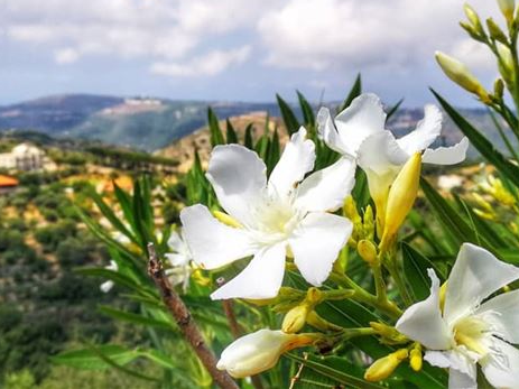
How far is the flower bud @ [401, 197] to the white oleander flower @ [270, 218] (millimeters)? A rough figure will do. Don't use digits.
thirty-seven millimetres

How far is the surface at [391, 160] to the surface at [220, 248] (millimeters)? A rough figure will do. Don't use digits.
fifty-two millimetres

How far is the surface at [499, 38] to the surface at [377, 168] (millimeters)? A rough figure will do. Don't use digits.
one hundred forty-three millimetres

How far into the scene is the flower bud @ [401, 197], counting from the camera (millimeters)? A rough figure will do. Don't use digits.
two hundred seventeen millimetres

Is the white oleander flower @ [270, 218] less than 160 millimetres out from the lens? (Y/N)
N

